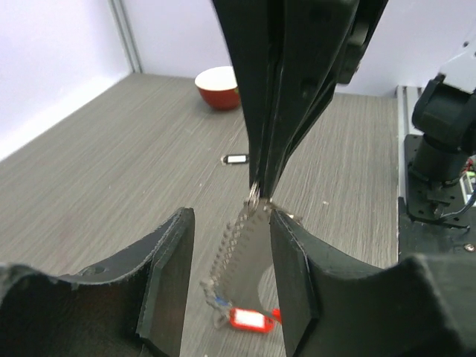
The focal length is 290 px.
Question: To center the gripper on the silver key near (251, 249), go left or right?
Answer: right

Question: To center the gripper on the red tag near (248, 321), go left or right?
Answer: right

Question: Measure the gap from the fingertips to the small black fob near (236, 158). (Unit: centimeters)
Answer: 35.9

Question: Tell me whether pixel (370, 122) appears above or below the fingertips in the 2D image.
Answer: above

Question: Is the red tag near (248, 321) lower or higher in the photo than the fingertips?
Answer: lower

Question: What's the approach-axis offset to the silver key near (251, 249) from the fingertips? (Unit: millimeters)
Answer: 10

